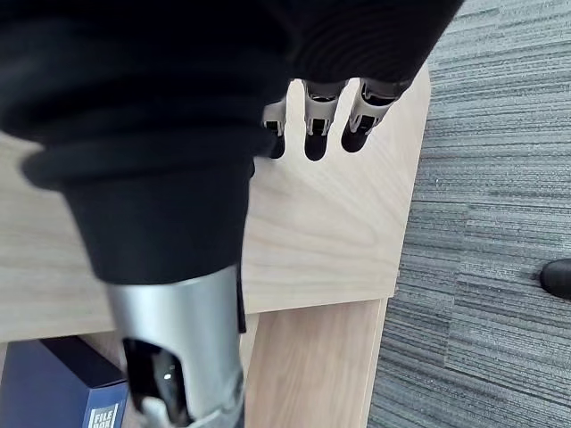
Question: Which lies at a shorter distance from the camera: the spot at 493,158 or the spot at 113,292?
[1] the spot at 113,292 [2] the spot at 493,158
Answer: 1

Question: what depth is the spot at 535,145 at
[1] 48.7 cm [2] 32.3 cm [3] 73.5 cm
Answer: 1

Question: How far is the spot at 535,145 from the spot at 523,34?
[1] 25.2 cm [2] 10.5 cm [3] 16.2 cm [4] 6.7 cm
Answer: 1

Question: Guess how far the spot at 434,314 is from the lens.
[1] 52.1 cm [2] 111.2 cm [3] 24.4 cm
Answer: 1

Question: Distance of the spot at 428,218 from the lens?
[1] 27.0 cm [2] 56.2 cm
Answer: 2

Question: I need the depth offset of the spot at 523,34 relative to the spot at 505,365, please.
[1] 5.4 cm [2] 12.6 cm [3] 19.3 cm [4] 8.2 cm
Answer: 4

Question: How much is the distance from the spot at 113,292 to the spot at 505,365?
[1] 61.6 cm [2] 316.4 cm [3] 106.2 cm [4] 183.3 cm
Answer: 1

